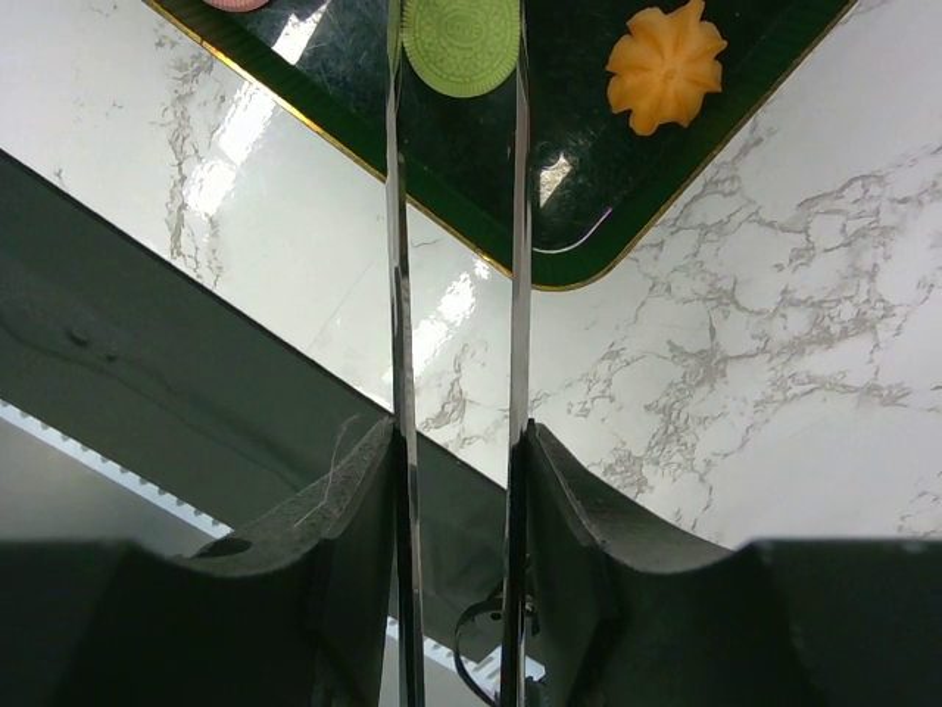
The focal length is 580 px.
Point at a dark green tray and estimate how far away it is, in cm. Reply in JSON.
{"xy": [623, 177], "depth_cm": 23.0}
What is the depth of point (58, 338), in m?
0.27
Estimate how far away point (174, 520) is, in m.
0.32
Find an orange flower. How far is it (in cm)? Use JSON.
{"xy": [666, 67], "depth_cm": 20.2}
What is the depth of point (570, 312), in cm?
25.9
